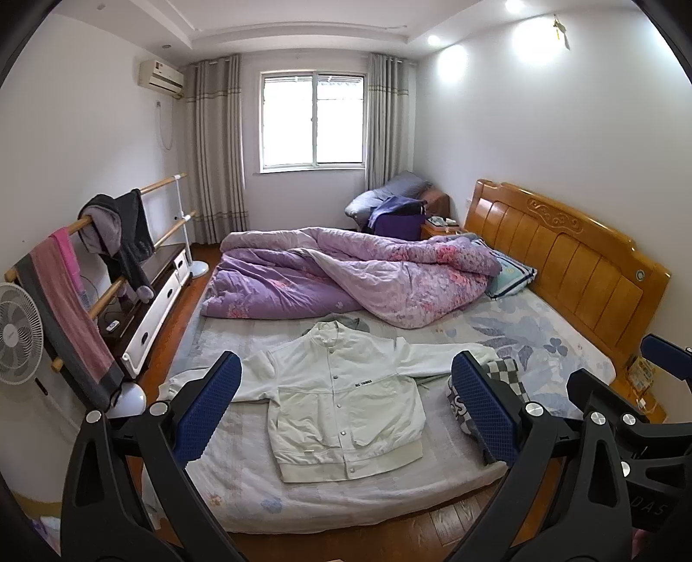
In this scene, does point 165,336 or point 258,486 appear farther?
point 165,336

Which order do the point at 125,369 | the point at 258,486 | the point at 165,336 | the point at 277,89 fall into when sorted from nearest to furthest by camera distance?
the point at 258,486 < the point at 125,369 < the point at 165,336 < the point at 277,89

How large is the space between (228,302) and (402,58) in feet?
11.163

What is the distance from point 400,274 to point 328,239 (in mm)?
581

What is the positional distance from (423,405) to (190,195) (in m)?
3.306

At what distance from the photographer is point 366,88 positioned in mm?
2645

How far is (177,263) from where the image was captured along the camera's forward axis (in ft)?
6.691

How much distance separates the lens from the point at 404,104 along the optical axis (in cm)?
280.6

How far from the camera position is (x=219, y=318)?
1.140 meters

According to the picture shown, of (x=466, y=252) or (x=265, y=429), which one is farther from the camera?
(x=466, y=252)

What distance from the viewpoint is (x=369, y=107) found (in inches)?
107.38

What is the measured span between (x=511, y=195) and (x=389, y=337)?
1.383m

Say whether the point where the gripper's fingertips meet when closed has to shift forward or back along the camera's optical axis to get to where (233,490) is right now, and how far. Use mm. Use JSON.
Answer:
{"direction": "forward", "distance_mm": 356}

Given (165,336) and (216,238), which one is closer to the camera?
(165,336)

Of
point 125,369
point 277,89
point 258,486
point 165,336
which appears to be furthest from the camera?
point 277,89

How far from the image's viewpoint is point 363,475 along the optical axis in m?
0.566

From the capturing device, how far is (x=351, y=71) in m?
2.505

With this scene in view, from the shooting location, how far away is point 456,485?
1.742 feet

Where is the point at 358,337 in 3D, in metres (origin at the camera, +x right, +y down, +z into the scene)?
(0.054, 0.231, 1.053)

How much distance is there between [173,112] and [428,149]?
10.058 ft

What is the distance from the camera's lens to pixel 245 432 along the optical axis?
66.7 centimetres

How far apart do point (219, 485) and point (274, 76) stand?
362.3 cm

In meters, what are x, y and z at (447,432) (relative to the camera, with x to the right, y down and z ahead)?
(0.312, 0.467, 0.675)

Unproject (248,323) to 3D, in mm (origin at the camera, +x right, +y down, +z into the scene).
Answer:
(-437, 194, 1140)

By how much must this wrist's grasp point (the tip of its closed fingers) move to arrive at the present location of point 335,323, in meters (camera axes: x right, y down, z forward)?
(-0.042, 0.148, 0.990)

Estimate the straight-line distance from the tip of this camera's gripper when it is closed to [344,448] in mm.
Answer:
660

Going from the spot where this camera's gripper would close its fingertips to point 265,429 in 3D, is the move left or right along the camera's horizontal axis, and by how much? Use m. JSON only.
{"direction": "left", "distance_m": 0.238}
